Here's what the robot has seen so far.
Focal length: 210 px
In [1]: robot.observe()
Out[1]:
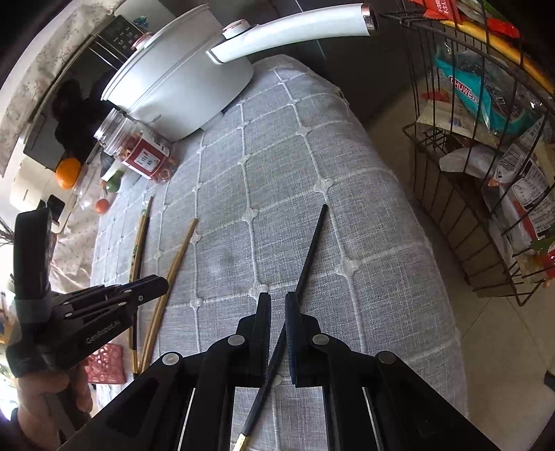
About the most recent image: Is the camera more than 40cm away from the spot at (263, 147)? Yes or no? no
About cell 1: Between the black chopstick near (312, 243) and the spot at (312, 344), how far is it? about 9.1cm
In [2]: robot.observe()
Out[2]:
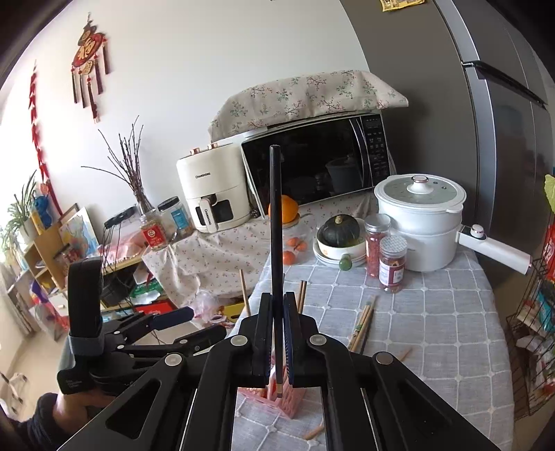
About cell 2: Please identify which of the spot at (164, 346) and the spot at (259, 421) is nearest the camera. the spot at (164, 346)
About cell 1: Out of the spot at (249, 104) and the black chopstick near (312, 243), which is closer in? the black chopstick near (312, 243)
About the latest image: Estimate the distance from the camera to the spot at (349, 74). about 44.2cm
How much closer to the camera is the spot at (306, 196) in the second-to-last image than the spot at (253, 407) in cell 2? 11.5cm
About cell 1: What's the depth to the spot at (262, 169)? about 20.0cm
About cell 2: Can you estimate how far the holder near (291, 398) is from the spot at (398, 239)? about 34.4cm
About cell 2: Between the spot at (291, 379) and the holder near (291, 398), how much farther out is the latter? about 17.7cm
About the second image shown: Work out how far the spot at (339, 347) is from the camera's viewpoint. about 7.4cm
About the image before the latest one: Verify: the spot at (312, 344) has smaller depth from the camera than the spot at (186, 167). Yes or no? yes
